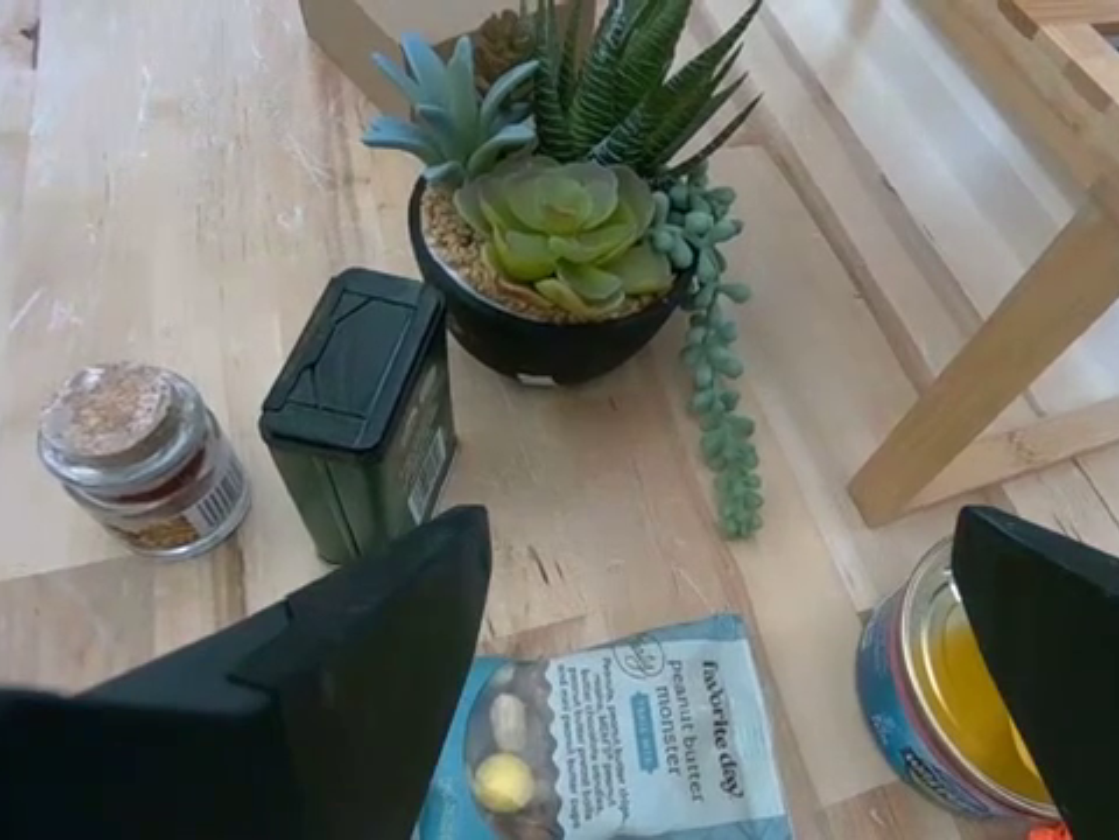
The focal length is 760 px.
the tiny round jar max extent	0.064 metres
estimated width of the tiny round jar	0.042 metres
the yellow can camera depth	0.221 metres
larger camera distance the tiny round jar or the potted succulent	The potted succulent
